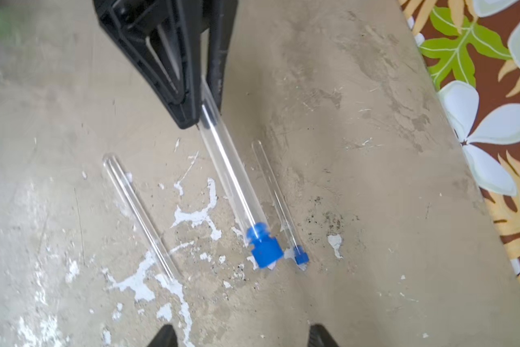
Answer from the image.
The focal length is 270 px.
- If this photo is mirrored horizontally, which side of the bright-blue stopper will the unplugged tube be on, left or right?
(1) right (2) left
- 1
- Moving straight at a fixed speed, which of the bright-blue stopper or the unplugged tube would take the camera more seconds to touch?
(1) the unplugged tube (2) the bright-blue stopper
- 1
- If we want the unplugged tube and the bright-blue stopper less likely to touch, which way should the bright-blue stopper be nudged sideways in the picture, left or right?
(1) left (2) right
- 2
